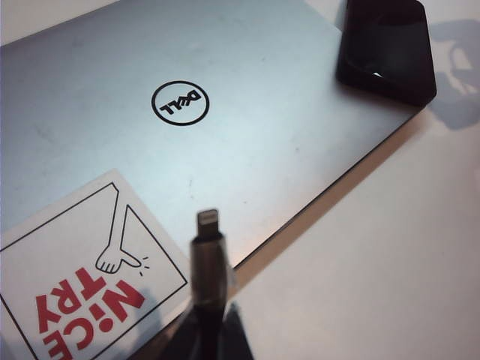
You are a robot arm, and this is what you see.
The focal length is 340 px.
Prompt: Reading the scene right to left like a line of text, which comes first, the black phone or the silver Dell laptop?
Response: the black phone

Prompt: In the camera's image, would moving the black phone straight to the right head it toward the silver Dell laptop?
Response: no

